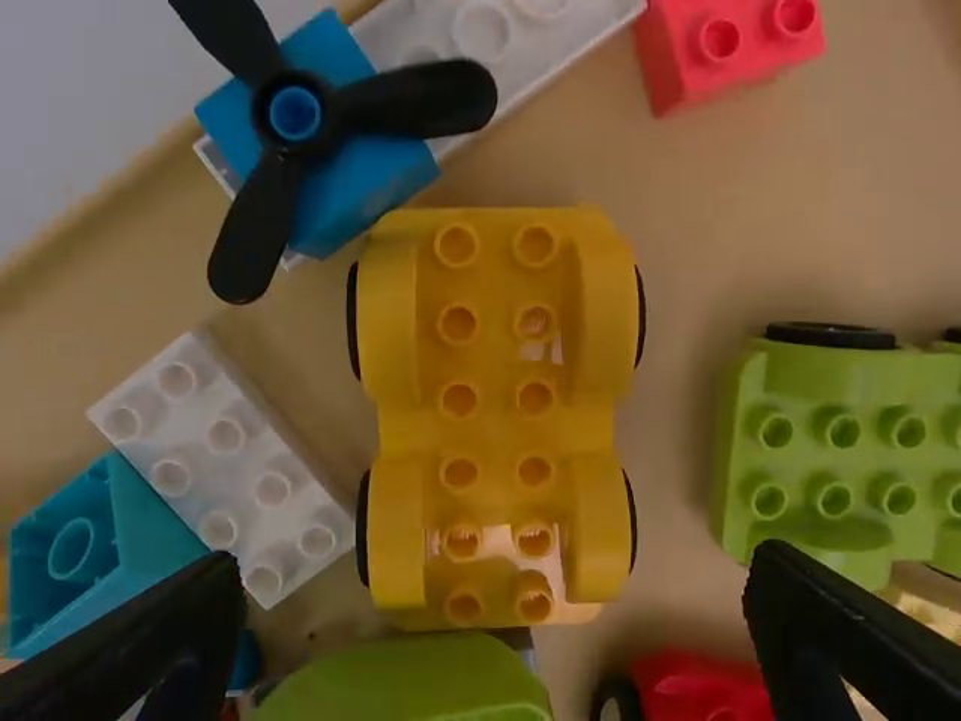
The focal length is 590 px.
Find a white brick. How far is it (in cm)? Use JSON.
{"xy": [224, 464], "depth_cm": 13.9}
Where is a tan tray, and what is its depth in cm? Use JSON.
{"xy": [697, 196], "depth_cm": 14.9}
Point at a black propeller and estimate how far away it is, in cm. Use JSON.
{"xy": [298, 119], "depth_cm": 10.4}
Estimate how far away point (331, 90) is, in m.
0.102
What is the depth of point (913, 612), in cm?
14.8
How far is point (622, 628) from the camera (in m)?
0.164
